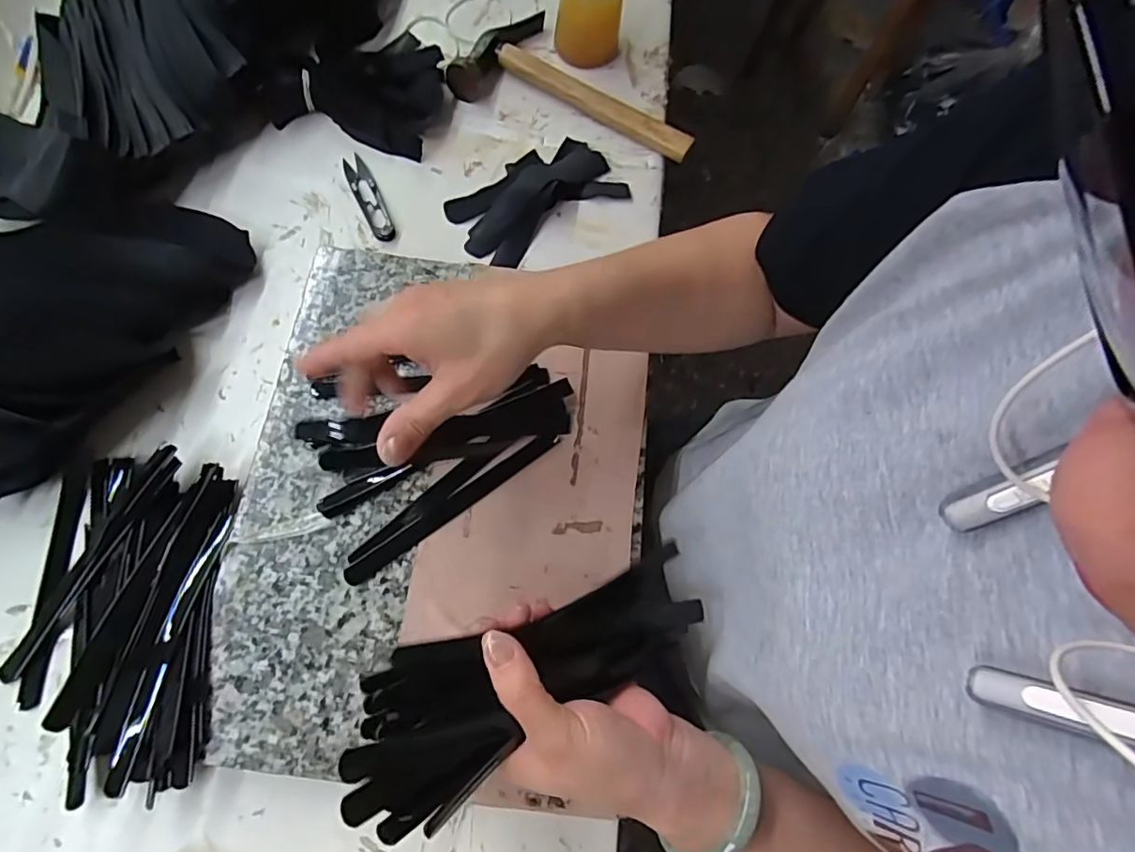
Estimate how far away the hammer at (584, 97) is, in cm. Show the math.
Opposite edges: (446, 67), (692, 139)
Physical span across the line of sight ≈ 25.2 cm
Span in the image = √((692 − 446)² + (139 − 67)²) = 256 px
Focal length ≈ 540 px
Depth = focal length × physical span ÷ span in the image = 540 × 25.2 ÷ 256 = 53.2 cm
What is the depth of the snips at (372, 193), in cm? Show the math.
Opposite edges: (347, 159), (389, 243)
Physical span across the line of sight ≈ 8.5 cm
Span in the image = √((389 − 347)² + (243 − 159)²) = 94 px
Depth = focal length × physical span ÷ span in the image = 540 × 8.5 ÷ 94 = 48.8 cm
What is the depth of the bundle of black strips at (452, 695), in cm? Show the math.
Opposite edges: (342, 803), (676, 549)
Physical span across the line of sight ≈ 21.9 cm
Span in the image = √((676 − 342)² + (803 − 549)²) = 420 px
Depth = focal length × physical span ÷ span in the image = 540 × 21.9 ÷ 420 = 28.2 cm
